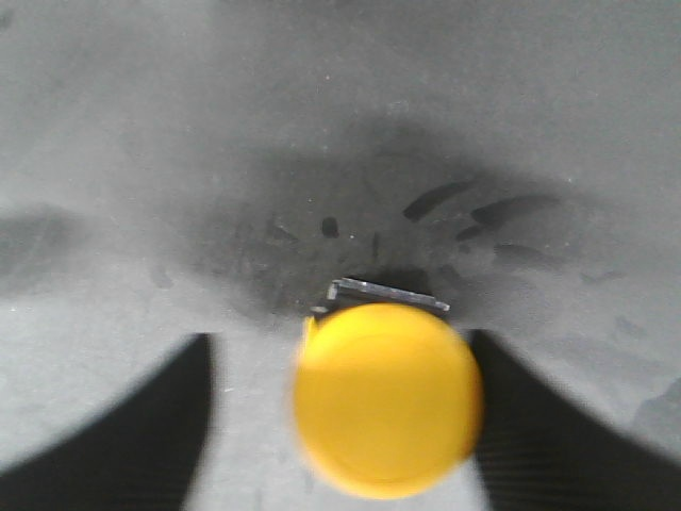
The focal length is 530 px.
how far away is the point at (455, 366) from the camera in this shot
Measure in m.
0.10 metres
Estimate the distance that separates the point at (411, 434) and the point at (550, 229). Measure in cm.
10 centimetres
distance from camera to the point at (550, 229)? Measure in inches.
7 inches
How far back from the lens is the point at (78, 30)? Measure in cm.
18 centimetres
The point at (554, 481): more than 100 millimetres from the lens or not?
no
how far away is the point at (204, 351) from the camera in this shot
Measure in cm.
11 centimetres
